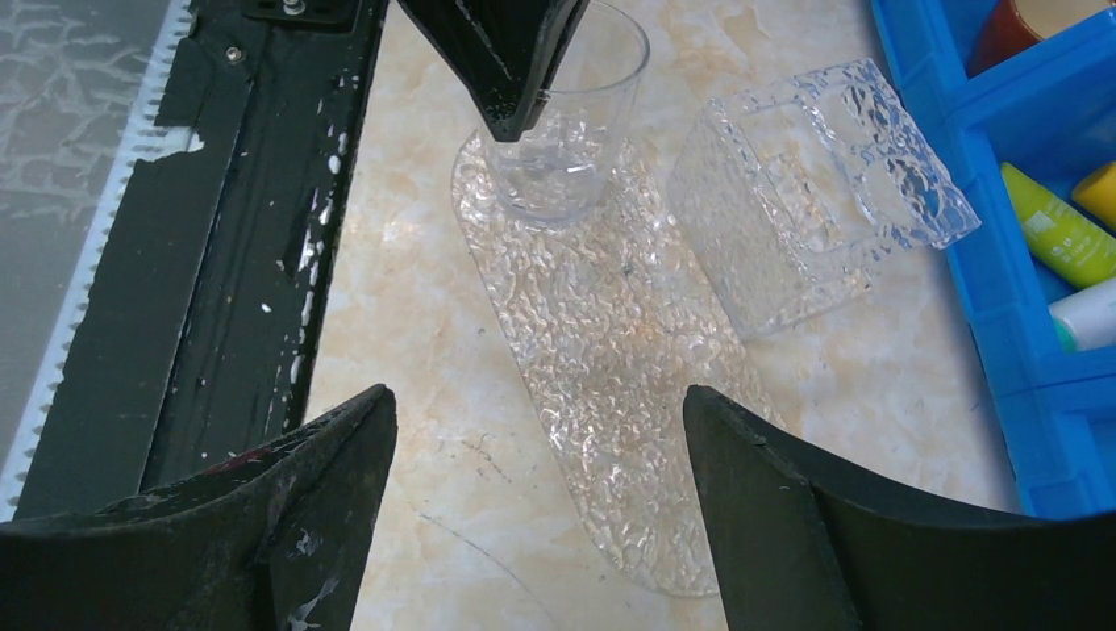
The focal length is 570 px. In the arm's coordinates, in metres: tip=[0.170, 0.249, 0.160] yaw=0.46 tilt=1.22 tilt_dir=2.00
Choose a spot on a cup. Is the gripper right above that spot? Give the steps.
Cup: pixel (548, 170)
Spot straight below the gripper: (525, 459)
Offset right in the image ≈ 0.007 m
Offset up in the image ≈ 0.133 m
Image right, in the arm's axes = (cos(yaw), sin(yaw)) = (cos(0.46), sin(0.46)) = (0.896, 0.444)
Image up, in the arm's axes = (-sin(yaw), cos(yaw)) = (-0.444, 0.896)
Move = offset right · image right + offset up · image up = 0.007 · (0.896, 0.444) + 0.133 · (-0.444, 0.896) = (-0.053, 0.122) m
New position = tip + move = (0.170, 0.249) + (-0.053, 0.122) = (0.117, 0.371) m
Distance to move = √((-0.053)² + 0.122²) = 0.133 m
Lined up (within 0.02 m)? 0.133 ≥ 0.02, so no
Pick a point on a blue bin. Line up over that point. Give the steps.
Blue bin: pixel (1024, 115)
Spot straight below the gripper: (525, 459)
Offset right in the image ≈ 0.253 m
Offset up in the image ≈ 0.167 m
Image right, in the arm's axes = (cos(yaw), sin(yaw)) = (cos(0.46), sin(0.46)) = (0.896, 0.444)
Image up, in the arm's axes = (-sin(yaw), cos(yaw)) = (-0.444, 0.896)
Move = offset right · image right + offset up · image up = 0.253 · (0.896, 0.444) + 0.167 · (-0.444, 0.896) = (0.153, 0.262) m
New position = tip + move = (0.170, 0.249) + (0.153, 0.262) = (0.323, 0.511) m
Distance to move = √(0.153² + 0.262²) = 0.303 m
Lined up already (within 0.02 m)? 0.303 ≥ 0.02, so no
